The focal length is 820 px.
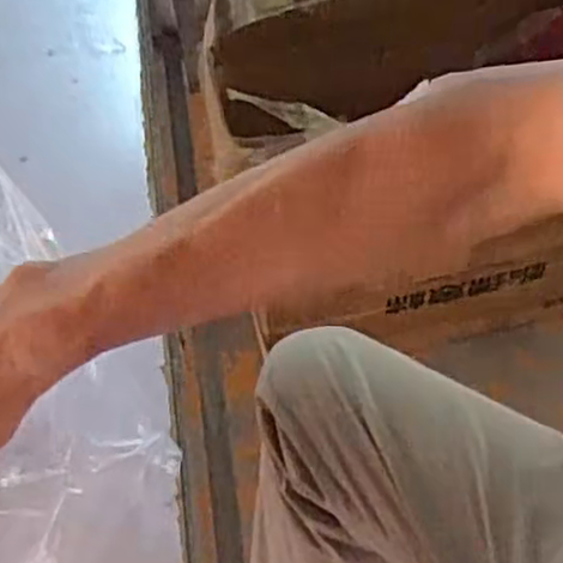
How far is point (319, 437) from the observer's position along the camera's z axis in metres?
0.633

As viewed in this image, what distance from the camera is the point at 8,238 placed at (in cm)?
43.9

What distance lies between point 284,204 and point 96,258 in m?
0.087

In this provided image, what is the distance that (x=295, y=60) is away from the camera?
1329 mm

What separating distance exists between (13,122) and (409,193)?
1.504 ft

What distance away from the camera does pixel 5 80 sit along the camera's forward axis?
0.678 metres

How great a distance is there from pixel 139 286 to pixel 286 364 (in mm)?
298

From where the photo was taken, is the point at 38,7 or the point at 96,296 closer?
the point at 96,296

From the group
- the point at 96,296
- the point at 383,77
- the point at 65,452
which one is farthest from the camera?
the point at 383,77

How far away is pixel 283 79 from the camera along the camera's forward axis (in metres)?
1.358

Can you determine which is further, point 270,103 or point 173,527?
point 270,103

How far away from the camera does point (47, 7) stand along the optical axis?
28.46 inches

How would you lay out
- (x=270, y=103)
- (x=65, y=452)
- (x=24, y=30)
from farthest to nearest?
(x=270, y=103) > (x=24, y=30) > (x=65, y=452)

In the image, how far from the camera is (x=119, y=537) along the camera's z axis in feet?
1.291

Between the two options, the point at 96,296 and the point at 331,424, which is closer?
the point at 96,296

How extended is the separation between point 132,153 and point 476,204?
0.476 metres

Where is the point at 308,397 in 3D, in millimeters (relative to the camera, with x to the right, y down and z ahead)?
(21, 89, 629)

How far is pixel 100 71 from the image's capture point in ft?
2.205

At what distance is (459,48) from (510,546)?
1.016 m

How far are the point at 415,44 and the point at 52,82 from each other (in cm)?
80.2

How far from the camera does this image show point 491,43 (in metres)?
1.367

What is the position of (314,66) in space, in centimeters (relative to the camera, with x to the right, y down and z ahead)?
(5.4, -34.8, 134.2)

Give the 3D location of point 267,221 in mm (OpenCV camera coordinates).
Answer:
(-6, -26, 360)
